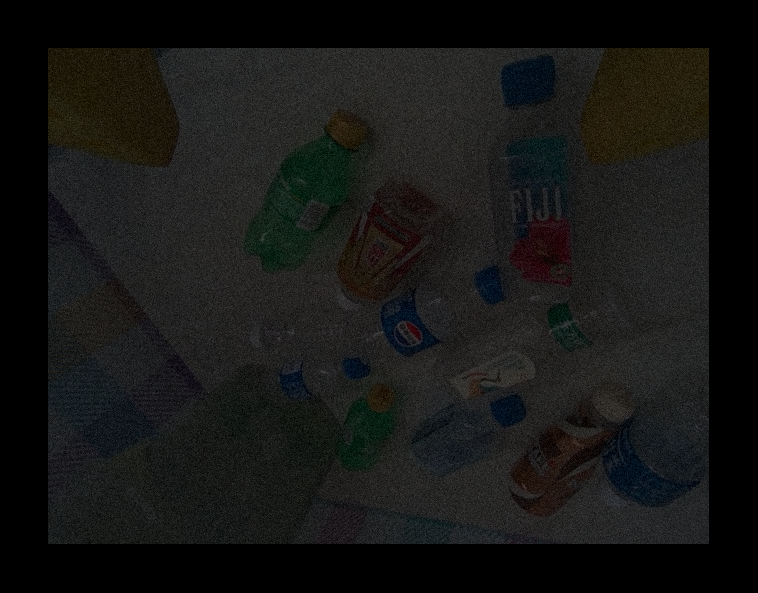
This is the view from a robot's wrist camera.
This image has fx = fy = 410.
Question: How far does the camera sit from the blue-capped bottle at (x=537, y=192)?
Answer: 251 mm

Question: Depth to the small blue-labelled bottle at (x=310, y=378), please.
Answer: 474 mm

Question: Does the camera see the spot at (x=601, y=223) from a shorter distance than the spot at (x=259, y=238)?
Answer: yep

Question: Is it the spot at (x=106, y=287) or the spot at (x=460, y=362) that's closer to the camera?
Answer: the spot at (x=460, y=362)

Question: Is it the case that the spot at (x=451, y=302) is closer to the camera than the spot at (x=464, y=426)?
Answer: yep

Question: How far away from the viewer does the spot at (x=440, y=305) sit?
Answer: 343 mm

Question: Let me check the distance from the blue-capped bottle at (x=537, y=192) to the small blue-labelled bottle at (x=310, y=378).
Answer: 329 mm

